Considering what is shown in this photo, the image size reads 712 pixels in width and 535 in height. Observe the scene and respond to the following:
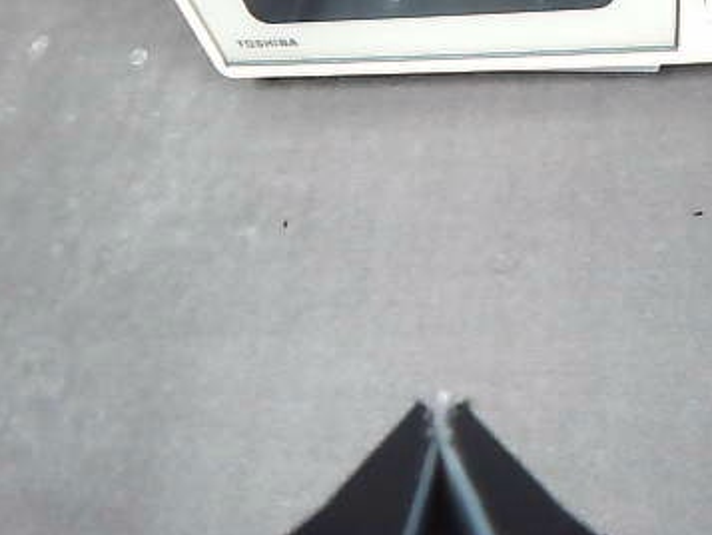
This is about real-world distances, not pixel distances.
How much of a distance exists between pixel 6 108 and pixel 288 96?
0.714 feet

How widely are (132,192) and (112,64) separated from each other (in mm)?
127

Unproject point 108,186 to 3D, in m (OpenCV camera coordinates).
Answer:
(-0.165, -0.054, 0.623)

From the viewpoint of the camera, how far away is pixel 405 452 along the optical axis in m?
0.11

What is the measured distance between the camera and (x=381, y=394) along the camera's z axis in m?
0.49

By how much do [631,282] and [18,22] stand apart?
52.8cm

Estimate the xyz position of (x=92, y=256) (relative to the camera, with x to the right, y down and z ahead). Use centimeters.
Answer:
(-16.6, -0.7, 59.5)

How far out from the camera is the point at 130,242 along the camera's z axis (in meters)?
0.59

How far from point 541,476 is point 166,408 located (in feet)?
0.70

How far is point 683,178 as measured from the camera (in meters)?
0.51

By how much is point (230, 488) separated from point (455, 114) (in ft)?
0.88

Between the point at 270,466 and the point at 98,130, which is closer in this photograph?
the point at 270,466

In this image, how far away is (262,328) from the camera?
20.97 inches

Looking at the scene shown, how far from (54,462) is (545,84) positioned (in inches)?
14.53

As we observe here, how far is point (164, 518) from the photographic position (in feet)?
1.60

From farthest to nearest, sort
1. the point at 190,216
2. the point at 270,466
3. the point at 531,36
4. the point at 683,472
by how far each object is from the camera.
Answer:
1. the point at 190,216
2. the point at 531,36
3. the point at 270,466
4. the point at 683,472

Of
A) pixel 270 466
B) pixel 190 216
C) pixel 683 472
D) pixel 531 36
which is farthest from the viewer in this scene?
pixel 190 216

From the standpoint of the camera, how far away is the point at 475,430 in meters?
0.12

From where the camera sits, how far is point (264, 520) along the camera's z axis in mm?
473

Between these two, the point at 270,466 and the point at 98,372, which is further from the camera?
the point at 98,372

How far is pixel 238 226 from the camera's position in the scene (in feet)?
1.89

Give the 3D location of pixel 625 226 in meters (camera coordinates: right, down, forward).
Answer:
(0.154, -0.023, 0.502)

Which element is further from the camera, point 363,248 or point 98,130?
point 98,130
